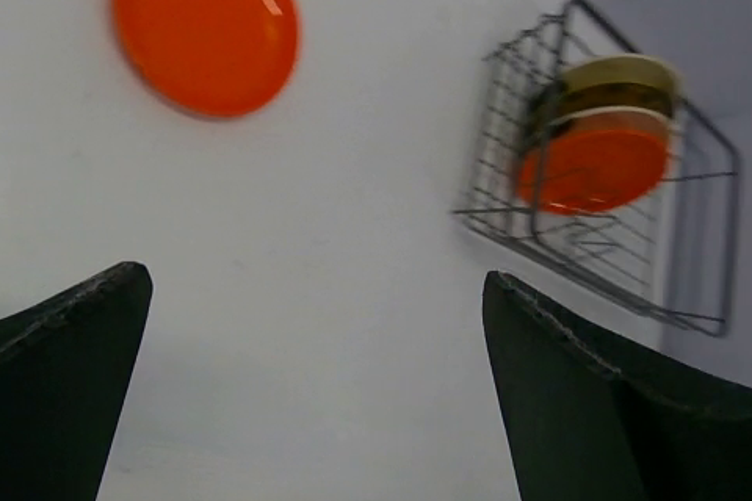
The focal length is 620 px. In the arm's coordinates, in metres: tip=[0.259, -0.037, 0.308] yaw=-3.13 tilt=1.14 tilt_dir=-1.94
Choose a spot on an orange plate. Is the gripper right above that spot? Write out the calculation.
Orange plate: pixel (206, 18)
Where the gripper would land: (31, 280)
Error right in the image ≈ 0.106 m
Error up in the image ≈ 0.197 m
Image right, in the arm's axes = (cos(yaw), sin(yaw)) = (cos(-3.13), sin(-3.13)) = (-1.000, -0.012)
Image up, in the arm's axes = (-sin(yaw), cos(yaw)) = (0.012, -1.000)
Move = error right × image right + error up × image up = 0.106 × (-1.000, -0.012) + 0.197 × (0.012, -1.000) = (-0.104, -0.198) m
Goal = tip + move = (0.259, -0.037) + (-0.104, -0.198) = (0.155, -0.235) m
Length of the move = √((-0.104)² + (-0.198)²) = 0.224 m
Lined up (within 0.02 m)? 0.224 ≥ 0.02, so no
